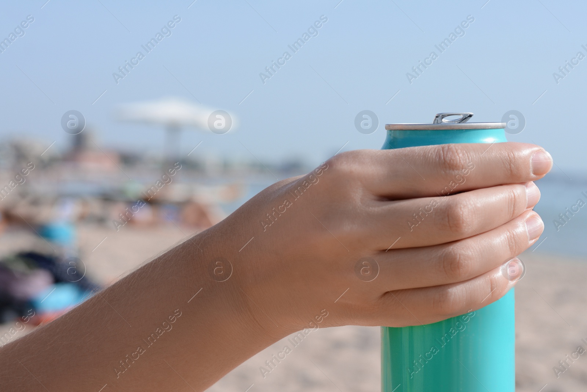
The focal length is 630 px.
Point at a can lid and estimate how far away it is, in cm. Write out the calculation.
Pixel: (448, 123)
Endpoints: (385, 126), (503, 122)
Apparent size = sqrt((503 - 385)^2 + (126 - 122)^2) = 118 px
Actual size ≈ 5.2 cm
Distance from the camera = focal length * actual size / apparent size = 630 * 5.2 / 118 = 27.8 cm
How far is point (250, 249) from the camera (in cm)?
26.9
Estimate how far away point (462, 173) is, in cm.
24.4
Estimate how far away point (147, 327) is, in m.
0.287
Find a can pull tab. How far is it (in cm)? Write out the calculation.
Pixel: (456, 121)
Endpoints: (432, 121), (472, 115)
Apparent size = sqrt((472 - 432)^2 + (121 - 115)^2) = 40 px
Actual size ≈ 1.8 cm
Distance from the camera = focal length * actual size / apparent size = 630 * 1.8 / 40 = 28.4 cm
